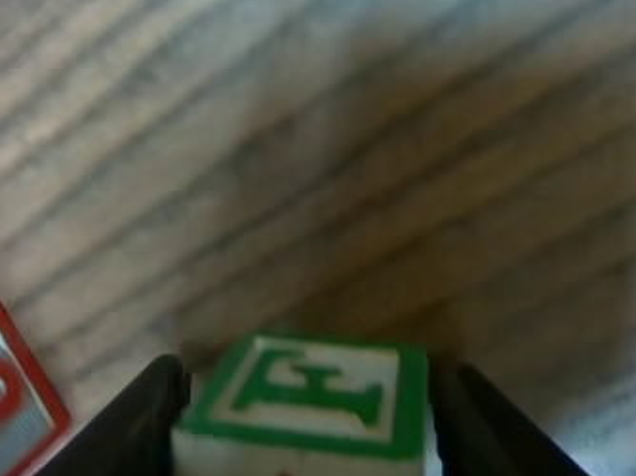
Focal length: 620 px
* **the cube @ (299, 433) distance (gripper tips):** 2.3 cm
